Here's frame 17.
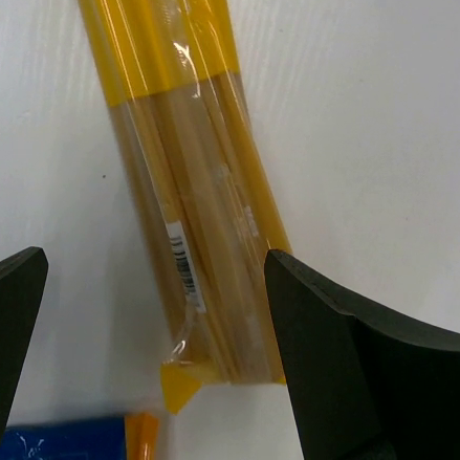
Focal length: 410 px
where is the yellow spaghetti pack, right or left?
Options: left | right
left
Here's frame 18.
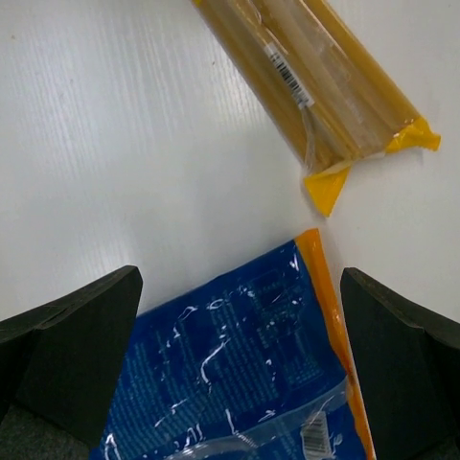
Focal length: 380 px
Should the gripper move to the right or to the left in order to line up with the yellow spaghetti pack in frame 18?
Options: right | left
right
